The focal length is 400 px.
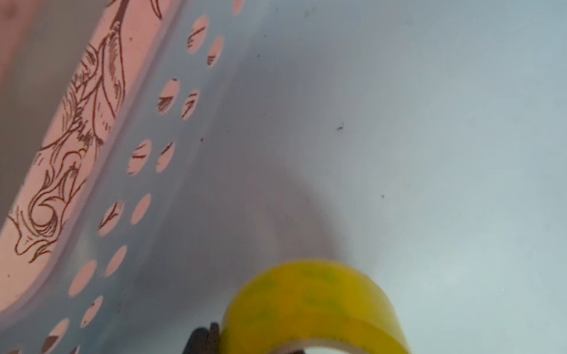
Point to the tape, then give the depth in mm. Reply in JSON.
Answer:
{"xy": [324, 320], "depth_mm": 83}

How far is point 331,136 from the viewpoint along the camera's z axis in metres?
0.121

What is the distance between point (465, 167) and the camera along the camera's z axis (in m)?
0.121

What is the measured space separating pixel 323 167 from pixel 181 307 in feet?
0.194

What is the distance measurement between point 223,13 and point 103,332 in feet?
0.315

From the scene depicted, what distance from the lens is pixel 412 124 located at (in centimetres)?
12.0

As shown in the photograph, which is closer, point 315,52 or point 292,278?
point 292,278

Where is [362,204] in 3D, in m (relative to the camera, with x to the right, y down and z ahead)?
(0.022, 0.007, 0.123)

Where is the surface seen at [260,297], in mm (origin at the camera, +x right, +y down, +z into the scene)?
(-6, 24, 90)

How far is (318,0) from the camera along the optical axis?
0.117 metres

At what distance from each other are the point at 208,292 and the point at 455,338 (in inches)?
2.84

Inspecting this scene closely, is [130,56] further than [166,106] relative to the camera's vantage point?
Yes

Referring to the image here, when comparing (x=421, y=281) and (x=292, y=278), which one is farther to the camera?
(x=421, y=281)

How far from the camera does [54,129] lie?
0.127 metres

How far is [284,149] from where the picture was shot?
0.400 ft

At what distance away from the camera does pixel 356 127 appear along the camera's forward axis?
121 millimetres

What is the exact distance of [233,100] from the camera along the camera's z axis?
121 millimetres

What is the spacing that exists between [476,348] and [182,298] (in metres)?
0.085
